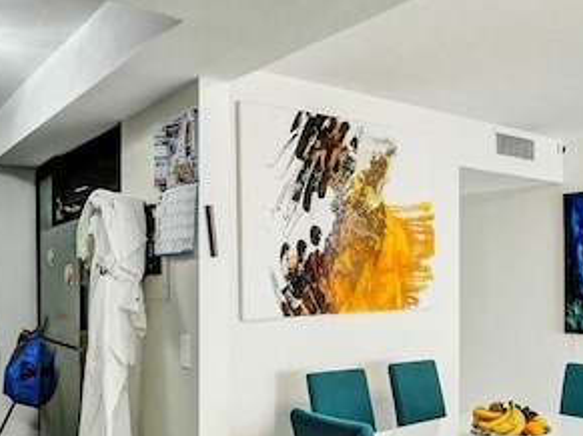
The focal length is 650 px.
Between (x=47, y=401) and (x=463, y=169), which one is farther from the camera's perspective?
(x=463, y=169)

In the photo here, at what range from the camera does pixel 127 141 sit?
2.93 metres

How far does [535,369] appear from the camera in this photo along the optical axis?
515cm

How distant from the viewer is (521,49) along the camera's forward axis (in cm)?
314

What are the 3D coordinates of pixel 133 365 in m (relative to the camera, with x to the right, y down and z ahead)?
(-0.68, 0.63, 2.64)

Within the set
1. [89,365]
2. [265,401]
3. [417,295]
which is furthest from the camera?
[417,295]

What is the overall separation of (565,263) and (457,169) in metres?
1.39

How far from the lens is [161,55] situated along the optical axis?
218 cm

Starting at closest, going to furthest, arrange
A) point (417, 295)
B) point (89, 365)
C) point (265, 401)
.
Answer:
point (89, 365) → point (265, 401) → point (417, 295)

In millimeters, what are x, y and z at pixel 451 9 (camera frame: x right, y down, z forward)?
(605, -797, 2671)

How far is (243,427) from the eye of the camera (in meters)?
3.10

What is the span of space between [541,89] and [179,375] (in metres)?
2.59

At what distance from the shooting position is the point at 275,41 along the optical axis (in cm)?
210

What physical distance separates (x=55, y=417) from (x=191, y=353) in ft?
5.42

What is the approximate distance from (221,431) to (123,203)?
101 centimetres

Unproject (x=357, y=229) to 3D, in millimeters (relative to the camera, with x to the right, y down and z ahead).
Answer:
(347, 71, 3590)

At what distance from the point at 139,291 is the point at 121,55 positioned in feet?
3.05

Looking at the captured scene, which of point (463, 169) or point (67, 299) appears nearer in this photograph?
point (67, 299)

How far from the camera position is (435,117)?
163 inches

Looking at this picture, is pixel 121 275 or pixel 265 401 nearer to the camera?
pixel 121 275

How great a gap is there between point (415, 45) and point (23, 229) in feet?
8.64

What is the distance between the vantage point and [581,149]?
199 inches

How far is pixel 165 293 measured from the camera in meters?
2.58
